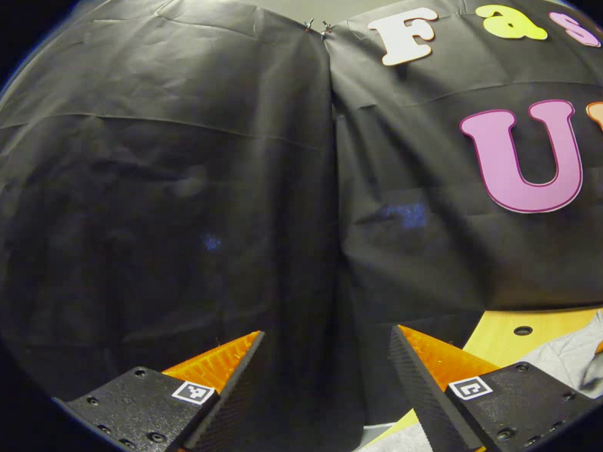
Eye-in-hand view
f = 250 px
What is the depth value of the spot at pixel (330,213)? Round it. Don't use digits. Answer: sixty-four centimetres
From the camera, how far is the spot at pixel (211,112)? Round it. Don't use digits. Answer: thirty-nine centimetres
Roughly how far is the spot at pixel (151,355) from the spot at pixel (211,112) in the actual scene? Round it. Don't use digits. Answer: forty-seven centimetres
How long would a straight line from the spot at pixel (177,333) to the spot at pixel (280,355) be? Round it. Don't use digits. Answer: twenty-three centimetres
